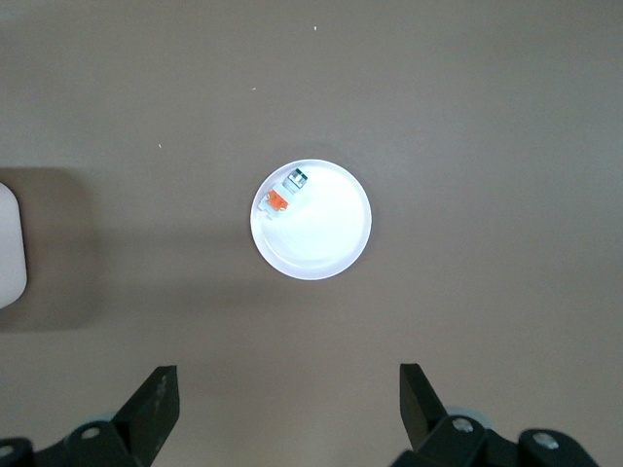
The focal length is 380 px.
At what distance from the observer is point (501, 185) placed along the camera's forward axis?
0.596m

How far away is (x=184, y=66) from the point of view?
56.2 cm

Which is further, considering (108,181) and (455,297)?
(455,297)

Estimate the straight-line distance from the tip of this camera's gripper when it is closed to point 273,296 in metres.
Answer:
0.447

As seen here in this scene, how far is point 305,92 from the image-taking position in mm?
572

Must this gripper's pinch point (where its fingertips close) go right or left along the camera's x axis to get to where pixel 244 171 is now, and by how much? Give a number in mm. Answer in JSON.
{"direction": "left", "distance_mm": 96}

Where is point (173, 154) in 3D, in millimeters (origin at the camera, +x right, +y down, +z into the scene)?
(-215, -124, 576)

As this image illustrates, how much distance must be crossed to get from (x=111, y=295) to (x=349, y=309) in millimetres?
383

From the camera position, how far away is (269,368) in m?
0.619

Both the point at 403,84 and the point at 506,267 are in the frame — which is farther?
the point at 506,267

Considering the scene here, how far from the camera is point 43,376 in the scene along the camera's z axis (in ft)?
1.996

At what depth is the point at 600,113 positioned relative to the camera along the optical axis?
588 millimetres

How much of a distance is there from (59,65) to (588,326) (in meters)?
0.936

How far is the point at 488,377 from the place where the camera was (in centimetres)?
63.2

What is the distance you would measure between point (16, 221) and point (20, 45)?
0.260 meters

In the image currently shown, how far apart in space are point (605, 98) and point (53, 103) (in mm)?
851

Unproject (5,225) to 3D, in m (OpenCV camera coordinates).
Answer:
(-0.445, -0.014, 0.538)

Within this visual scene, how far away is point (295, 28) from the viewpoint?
0.561 meters

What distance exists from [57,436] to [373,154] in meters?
0.694

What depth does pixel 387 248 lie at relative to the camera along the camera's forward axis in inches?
23.72

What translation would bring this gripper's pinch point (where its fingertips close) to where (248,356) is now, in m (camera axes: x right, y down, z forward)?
(-0.096, 0.139, 0.452)

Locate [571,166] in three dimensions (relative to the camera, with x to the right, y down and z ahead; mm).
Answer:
(412, -109, 596)

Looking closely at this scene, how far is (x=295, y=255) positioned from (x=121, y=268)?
0.277 metres

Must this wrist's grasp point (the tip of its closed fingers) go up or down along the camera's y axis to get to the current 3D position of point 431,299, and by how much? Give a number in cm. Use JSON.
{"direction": "down", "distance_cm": 4.5}
